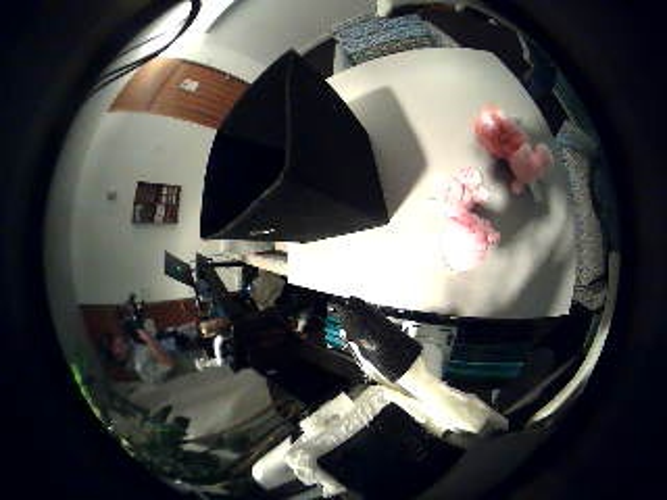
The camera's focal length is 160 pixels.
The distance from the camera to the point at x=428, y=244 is 283 millimeters.
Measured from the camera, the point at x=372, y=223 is 301 millimeters away.
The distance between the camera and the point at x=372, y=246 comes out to 353 millimeters.
